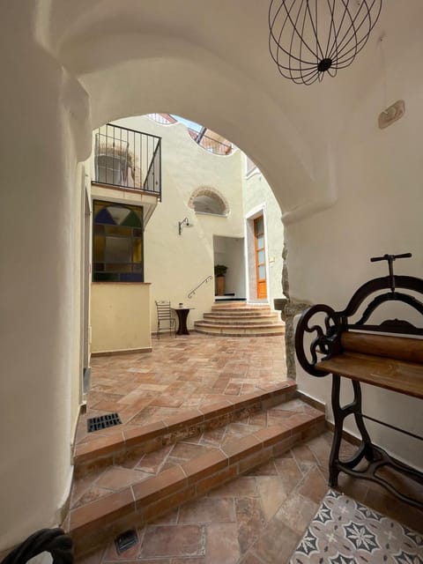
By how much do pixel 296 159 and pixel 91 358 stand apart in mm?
3939

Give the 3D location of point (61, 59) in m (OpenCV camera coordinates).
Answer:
(-0.70, -1.04, 1.05)

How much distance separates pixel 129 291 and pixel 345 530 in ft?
12.4

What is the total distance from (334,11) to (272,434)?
108 inches

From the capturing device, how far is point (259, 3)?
1248 mm

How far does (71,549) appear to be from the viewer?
85cm

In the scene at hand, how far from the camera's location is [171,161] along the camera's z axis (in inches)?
275

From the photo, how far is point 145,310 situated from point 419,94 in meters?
4.04

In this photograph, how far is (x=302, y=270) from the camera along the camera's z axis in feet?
7.16

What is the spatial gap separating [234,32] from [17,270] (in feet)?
5.81

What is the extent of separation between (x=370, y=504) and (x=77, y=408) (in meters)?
1.97

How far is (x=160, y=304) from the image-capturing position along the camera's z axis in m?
6.35

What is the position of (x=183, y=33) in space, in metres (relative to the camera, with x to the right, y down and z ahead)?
(-0.16, -1.46, 1.31)

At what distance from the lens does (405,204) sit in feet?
4.72

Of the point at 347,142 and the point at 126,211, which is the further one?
the point at 126,211

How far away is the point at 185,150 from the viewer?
7262 mm

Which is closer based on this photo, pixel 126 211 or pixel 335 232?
pixel 335 232

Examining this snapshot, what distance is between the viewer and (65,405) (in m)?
1.08

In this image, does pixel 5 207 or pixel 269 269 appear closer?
pixel 5 207

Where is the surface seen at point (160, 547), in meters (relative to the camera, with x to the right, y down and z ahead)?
(-0.23, 1.23, 1.04)

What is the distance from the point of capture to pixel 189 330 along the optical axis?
6.50 metres

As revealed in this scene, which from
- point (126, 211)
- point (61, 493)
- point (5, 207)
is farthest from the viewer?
point (126, 211)

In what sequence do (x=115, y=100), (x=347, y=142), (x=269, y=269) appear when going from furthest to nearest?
(x=269, y=269), (x=347, y=142), (x=115, y=100)
